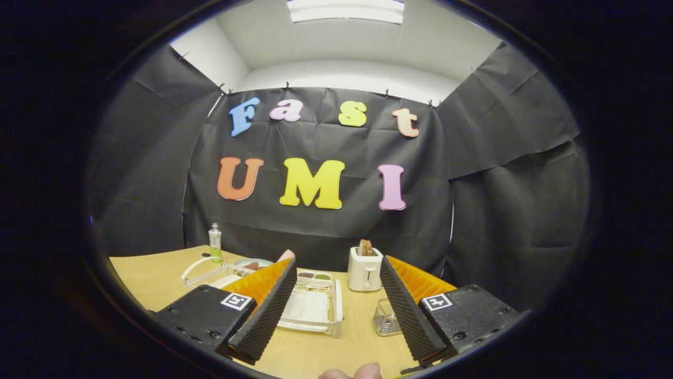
| real distance point (x=349, y=102) to the pale round plate near (x=248, y=261) | 130.1 centimetres |
| lens-to-point (x=210, y=183) distance | 81.7 centimetres |
| the pale round plate near (x=248, y=261) distance from viewpoint | 66.9 centimetres |
| the white toaster near (x=365, y=269) depth from viewpoint | 52.8 centimetres |
| camera depth of point (x=349, y=102) | 105.6 centimetres |
